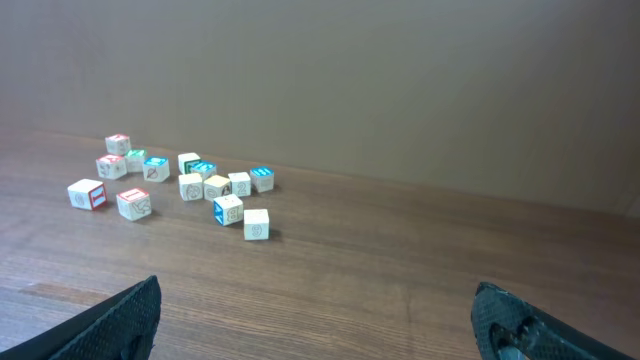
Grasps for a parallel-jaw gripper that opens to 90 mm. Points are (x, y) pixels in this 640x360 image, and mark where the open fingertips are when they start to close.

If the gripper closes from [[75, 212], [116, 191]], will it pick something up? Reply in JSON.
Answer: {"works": true}

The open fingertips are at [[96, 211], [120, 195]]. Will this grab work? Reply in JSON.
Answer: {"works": false, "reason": "misses"}

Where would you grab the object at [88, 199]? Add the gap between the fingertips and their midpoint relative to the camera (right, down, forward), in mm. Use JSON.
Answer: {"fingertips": [[59, 198], [116, 201]], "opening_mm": 75, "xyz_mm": [-318, 29, 448]}

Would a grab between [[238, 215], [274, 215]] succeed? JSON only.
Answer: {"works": false, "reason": "misses"}

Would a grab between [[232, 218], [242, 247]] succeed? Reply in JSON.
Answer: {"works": false, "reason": "slips"}

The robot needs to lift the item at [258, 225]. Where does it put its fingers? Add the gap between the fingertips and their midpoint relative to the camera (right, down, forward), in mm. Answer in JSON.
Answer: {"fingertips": [[236, 229], [275, 229]], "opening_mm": 50, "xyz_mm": [-80, 66, 426]}

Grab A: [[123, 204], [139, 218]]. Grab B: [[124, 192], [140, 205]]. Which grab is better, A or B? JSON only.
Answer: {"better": "A", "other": "finger_hits_object"}

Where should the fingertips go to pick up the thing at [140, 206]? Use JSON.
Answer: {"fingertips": [[111, 213], [158, 205]]}

